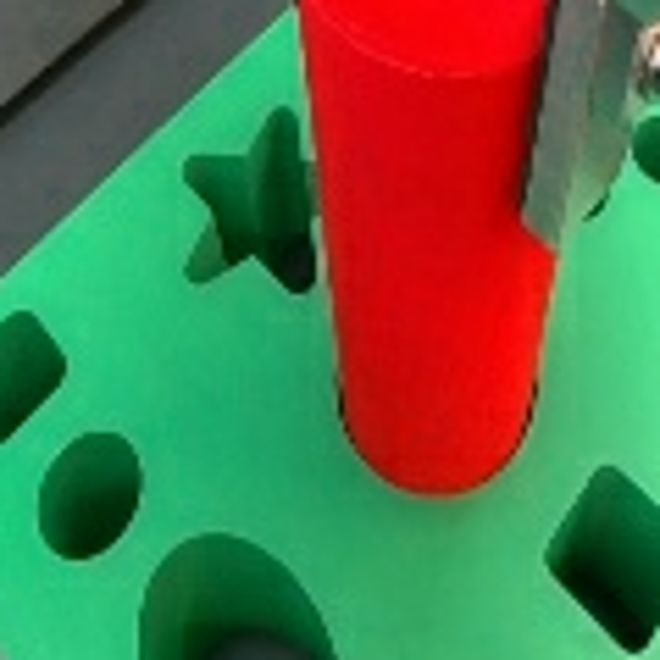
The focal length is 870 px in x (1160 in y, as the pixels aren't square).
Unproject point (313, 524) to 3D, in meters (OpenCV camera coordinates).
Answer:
(-0.004, 0.036, 0.218)

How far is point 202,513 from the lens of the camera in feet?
0.733

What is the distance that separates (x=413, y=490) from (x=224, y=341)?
6.3 cm

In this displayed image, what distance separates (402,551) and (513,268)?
7.8 cm

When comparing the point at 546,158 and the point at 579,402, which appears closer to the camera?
the point at 546,158

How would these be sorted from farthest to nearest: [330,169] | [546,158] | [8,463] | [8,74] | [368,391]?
[8,74] > [8,463] > [368,391] > [330,169] > [546,158]

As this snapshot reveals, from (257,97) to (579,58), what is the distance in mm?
183

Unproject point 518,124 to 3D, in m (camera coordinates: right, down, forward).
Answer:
(0.028, -0.023, 0.127)

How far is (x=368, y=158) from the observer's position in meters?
0.135

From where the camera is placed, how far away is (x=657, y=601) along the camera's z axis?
0.228 metres

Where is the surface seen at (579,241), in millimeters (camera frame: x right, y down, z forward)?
(72, -19, 244)

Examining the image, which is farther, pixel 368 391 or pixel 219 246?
pixel 219 246

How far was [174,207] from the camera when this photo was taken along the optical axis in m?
0.267

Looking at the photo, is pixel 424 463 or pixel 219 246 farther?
pixel 219 246

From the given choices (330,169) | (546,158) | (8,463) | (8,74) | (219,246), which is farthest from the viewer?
(8,74)

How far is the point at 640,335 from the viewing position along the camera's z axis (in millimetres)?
229

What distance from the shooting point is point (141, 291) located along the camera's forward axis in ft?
0.838

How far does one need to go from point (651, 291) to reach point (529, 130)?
121 mm

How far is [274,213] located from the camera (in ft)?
0.978

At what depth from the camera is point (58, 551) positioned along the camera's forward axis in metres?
0.236

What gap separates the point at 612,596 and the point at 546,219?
14.1 cm

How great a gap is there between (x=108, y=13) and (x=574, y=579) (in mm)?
263

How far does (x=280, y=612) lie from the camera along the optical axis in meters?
0.244
